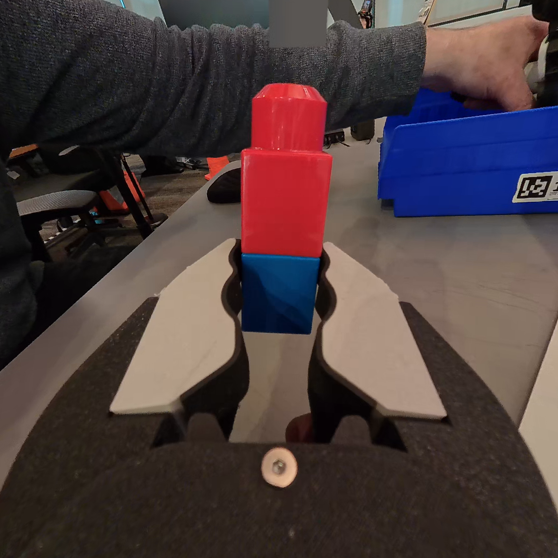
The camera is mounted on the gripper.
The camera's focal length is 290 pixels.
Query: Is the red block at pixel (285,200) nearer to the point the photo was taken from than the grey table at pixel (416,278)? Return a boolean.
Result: true
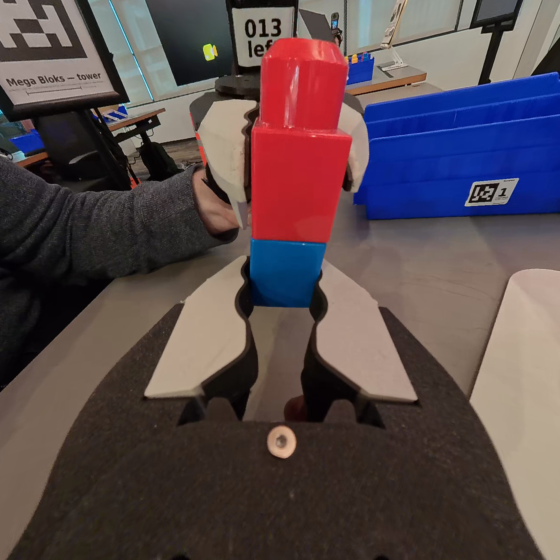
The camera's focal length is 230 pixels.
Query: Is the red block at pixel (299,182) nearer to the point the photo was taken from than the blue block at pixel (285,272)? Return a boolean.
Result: true
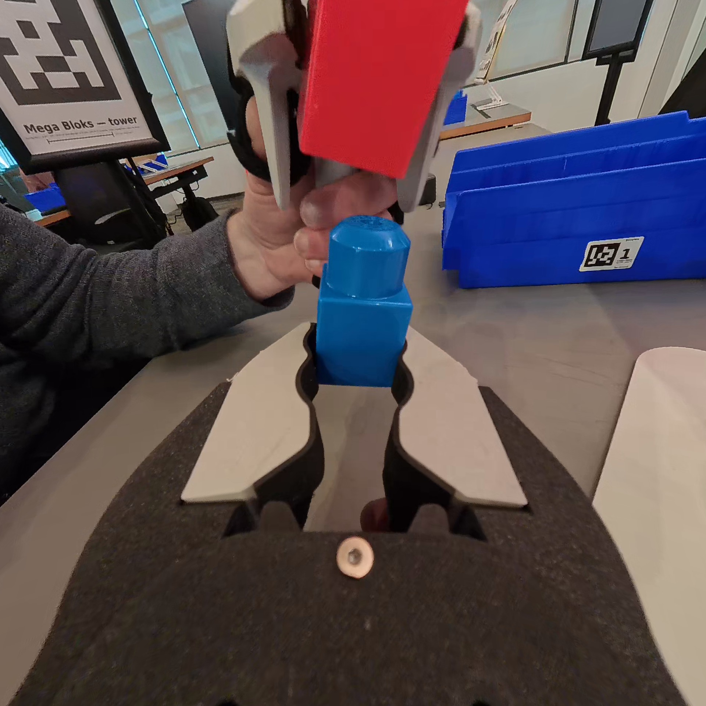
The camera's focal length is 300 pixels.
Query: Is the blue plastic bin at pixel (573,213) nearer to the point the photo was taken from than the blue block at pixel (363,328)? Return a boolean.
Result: false
